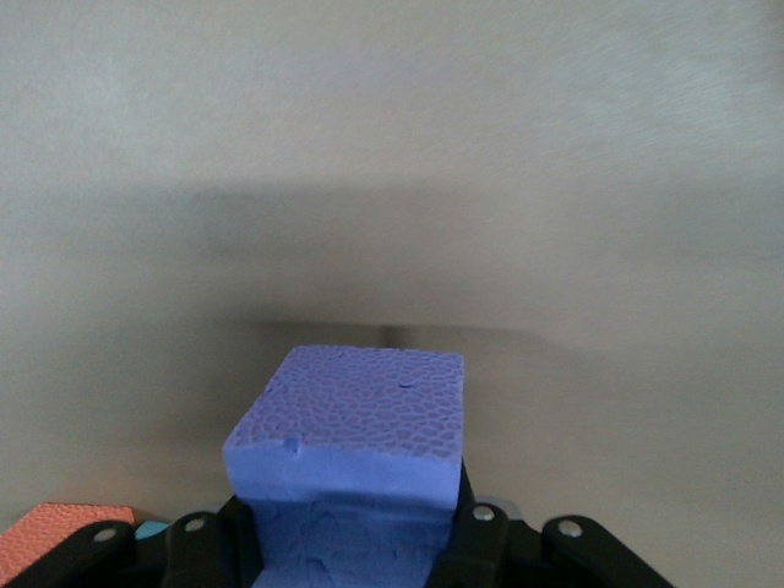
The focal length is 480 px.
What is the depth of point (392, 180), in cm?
19.3
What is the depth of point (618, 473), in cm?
21.4
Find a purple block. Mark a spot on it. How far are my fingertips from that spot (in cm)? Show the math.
Where the fingertips would meet: at (363, 468), depth ≈ 16.4 cm
Purple block: at (344, 456), depth ≈ 10.5 cm
Forward = object depth - fingertip depth = 10.5 - 16.4 = -5.9 cm
Right of the fingertips ≈ 0.0 cm
Down from the fingertips ≈ -2.4 cm
Straight-line distance = √(forward² + right² + down²) = √((-5.9)² + 0.0² + (-2.4)²) = 6.4 cm
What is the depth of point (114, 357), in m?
0.24
